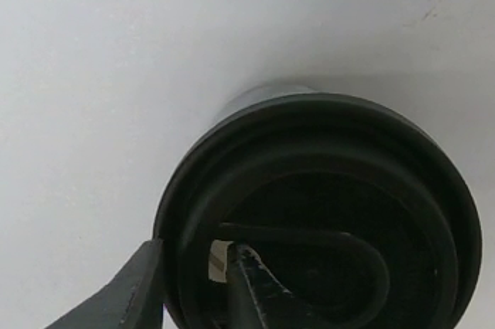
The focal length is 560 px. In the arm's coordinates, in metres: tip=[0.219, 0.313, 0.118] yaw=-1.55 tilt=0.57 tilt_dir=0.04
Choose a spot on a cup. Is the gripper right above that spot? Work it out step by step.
Cup: at (321, 227)
Spot straight below the gripper: (194, 250)
Error right in the image ≈ 0.032 m
Error up in the image ≈ 0.009 m
Image right, in the arm's axes = (cos(yaw), sin(yaw)) = (cos(-1.55), sin(-1.55)) = (0.021, -1.000)
Image up, in the arm's axes = (-sin(yaw), cos(yaw)) = (1.000, 0.021)
Move = error right × image right + error up × image up = 0.032 × (0.021, -1.000) + 0.009 × (1.000, 0.021) = (0.010, -0.032) m
Target = tip + move = (0.219, 0.313) + (0.010, -0.032) = (0.229, 0.281) m
Distance to move = √(0.010² + (-0.032)²) = 0.034 m
Lined up (within 0.02 m)? 0.034 ≥ 0.02, so no
